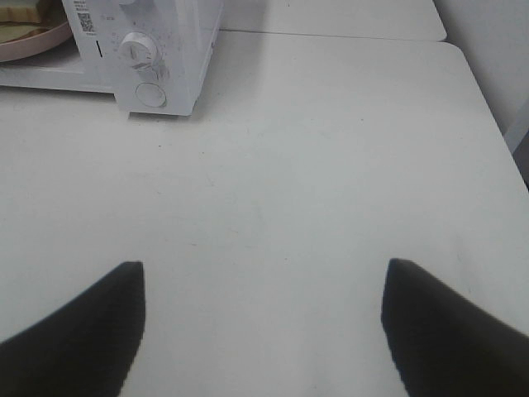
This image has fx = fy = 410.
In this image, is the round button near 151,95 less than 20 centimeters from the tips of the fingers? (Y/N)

N.

